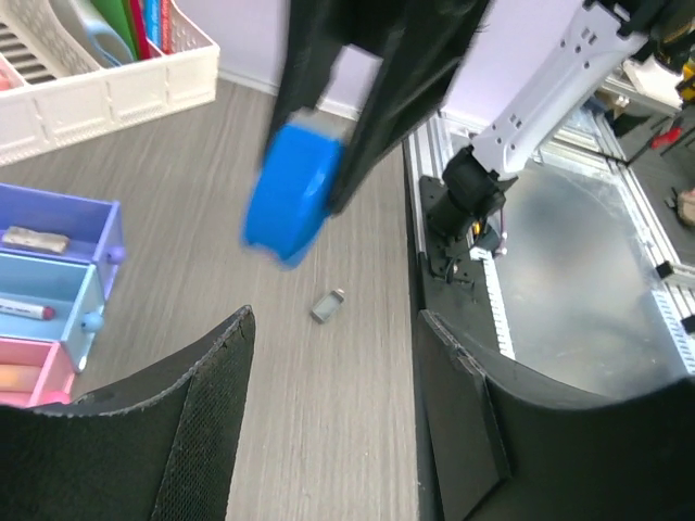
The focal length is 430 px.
### quick q: point (71, 117) under 0.3 m from the cam?
no

### quick q: point (455, 52) under 0.093 m from the cam?
no

### quick q: point (643, 41) under 0.2 m from the cam?
no

### quick q: point (345, 28) under 0.4 m from the cam?
yes

### quick q: point (177, 499) under 0.1 m from the cam?
yes

### quick q: point (475, 373) under 0.05 m from the cam?
no

### Camera distance of point (564, 18)?
~0.702 m

